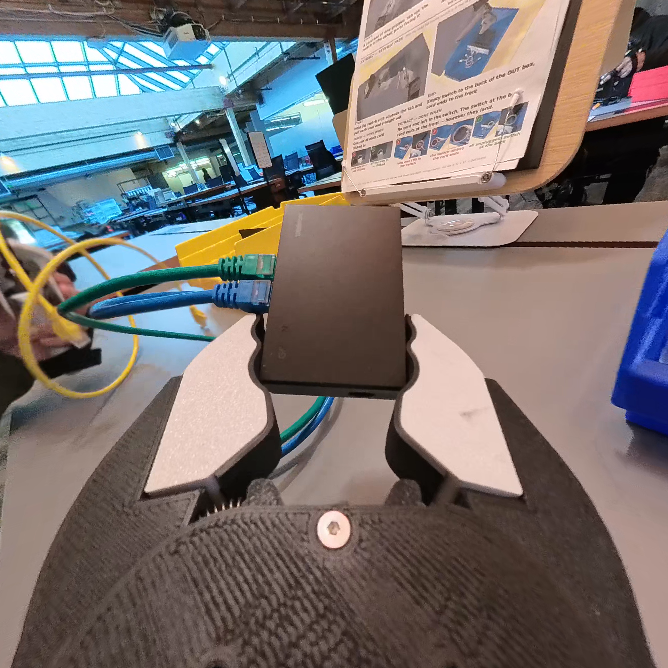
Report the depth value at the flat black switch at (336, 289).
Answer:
I'd estimate 11.2 centimetres.
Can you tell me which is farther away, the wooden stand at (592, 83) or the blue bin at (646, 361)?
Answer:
The wooden stand is more distant.
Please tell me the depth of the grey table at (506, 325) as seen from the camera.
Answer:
Around 26.6 centimetres.
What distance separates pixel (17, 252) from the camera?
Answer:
Roughly 25.8 centimetres.
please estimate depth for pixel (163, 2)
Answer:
402.4 centimetres from the camera.
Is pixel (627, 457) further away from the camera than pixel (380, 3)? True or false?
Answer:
False
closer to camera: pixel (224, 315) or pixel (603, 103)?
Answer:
Pixel (224, 315), I think.
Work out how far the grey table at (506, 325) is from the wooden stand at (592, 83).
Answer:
They're about 25.5 centimetres apart.
